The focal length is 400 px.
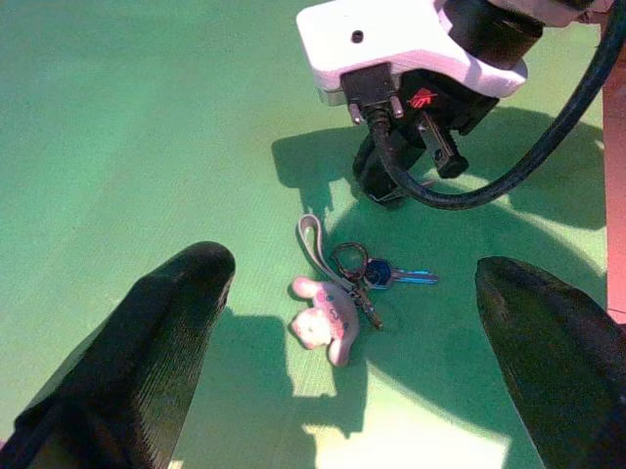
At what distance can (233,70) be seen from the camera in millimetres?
349

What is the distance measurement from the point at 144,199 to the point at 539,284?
10.45 inches

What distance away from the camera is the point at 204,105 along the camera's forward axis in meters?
0.329

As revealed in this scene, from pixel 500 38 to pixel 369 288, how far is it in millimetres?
144

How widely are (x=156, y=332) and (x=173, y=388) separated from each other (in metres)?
0.014

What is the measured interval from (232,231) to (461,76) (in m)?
0.165

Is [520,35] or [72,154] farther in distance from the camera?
[72,154]

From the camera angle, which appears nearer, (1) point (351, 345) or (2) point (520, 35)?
(2) point (520, 35)

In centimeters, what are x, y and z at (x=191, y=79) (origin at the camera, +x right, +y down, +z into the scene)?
(-10.7, -13.8, 34.7)

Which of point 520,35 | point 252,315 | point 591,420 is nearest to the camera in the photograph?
point 591,420

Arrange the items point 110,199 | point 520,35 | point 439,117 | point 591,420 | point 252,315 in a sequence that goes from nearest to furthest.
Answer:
point 591,420, point 520,35, point 439,117, point 252,315, point 110,199

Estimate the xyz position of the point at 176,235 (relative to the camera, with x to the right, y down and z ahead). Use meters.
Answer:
(-0.092, -0.001, 0.267)

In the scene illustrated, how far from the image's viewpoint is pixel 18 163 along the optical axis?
310 millimetres

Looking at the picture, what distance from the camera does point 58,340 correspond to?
237mm

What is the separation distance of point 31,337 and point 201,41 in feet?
0.940

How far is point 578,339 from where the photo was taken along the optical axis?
67 mm

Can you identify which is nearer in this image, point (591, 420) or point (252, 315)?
point (591, 420)

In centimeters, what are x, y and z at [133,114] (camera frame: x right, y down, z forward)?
(-14.9, -10.1, 32.9)

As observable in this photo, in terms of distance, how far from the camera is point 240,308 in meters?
0.239

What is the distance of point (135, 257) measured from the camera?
0.261m

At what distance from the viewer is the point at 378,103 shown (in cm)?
15.3

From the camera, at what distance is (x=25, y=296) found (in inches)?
9.92

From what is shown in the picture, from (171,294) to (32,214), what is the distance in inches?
10.80
